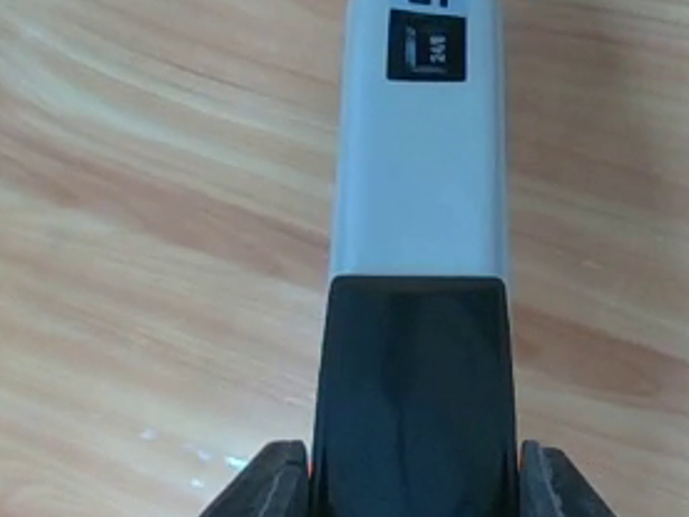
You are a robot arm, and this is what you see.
Along the optical axis, what's the offset from the surface at <501, 384> to the surface at <105, 239>?
(A) 43.4cm
(B) 24.8cm
(C) 14.2cm
(D) 75.9cm
Answer: (C)
For this image, determine the depth of the surface at <414, 326>.
(A) 4.4cm
(B) 7.9cm
(C) 14.0cm
Answer: (C)
Determine whether the surface at <36, 356> is positioned at a distance of less than 40cm from the camera.
(A) Yes
(B) No
Answer: (A)
